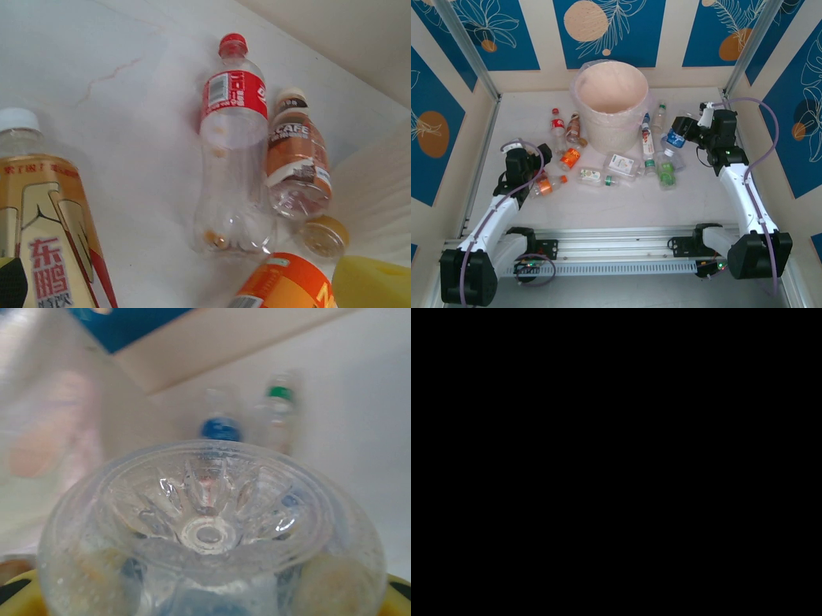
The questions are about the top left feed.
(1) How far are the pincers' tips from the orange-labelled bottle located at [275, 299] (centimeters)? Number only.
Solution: 12.9
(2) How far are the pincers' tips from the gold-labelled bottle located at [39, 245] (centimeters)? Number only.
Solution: 8.4
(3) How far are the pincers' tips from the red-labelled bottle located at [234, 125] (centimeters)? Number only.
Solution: 18.1
